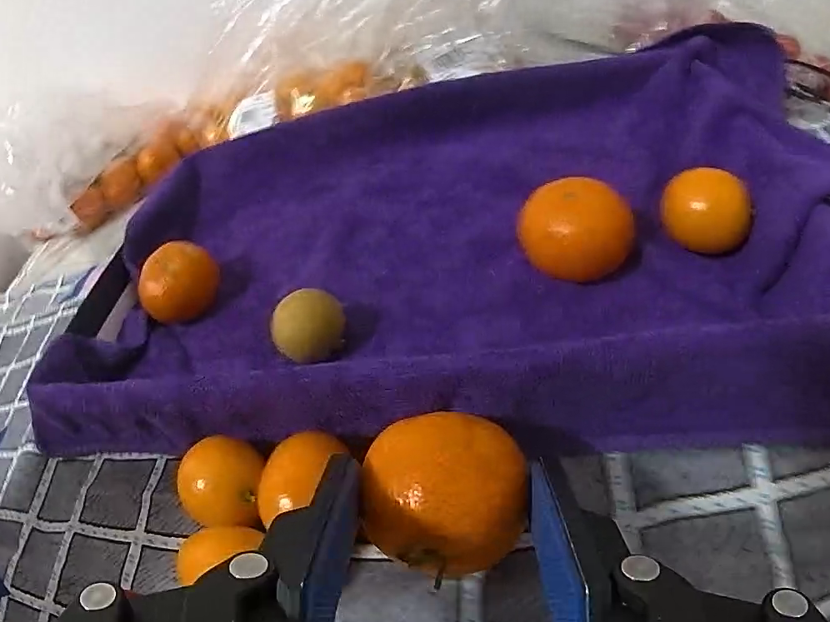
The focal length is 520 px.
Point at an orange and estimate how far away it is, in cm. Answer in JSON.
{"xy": [576, 229], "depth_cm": 16.6}
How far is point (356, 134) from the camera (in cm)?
28.1
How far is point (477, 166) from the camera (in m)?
0.251
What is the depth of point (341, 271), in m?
0.223
